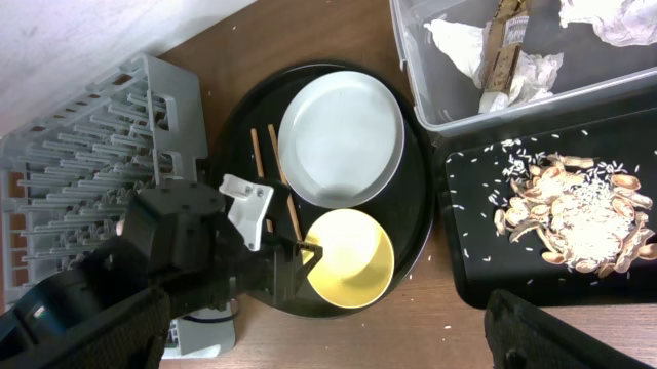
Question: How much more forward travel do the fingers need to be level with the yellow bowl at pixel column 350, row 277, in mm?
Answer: 283 mm.

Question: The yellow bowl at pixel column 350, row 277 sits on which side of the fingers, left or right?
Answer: Right.

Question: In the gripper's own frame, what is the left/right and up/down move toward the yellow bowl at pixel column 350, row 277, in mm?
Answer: Right 31 mm and down 228 mm.

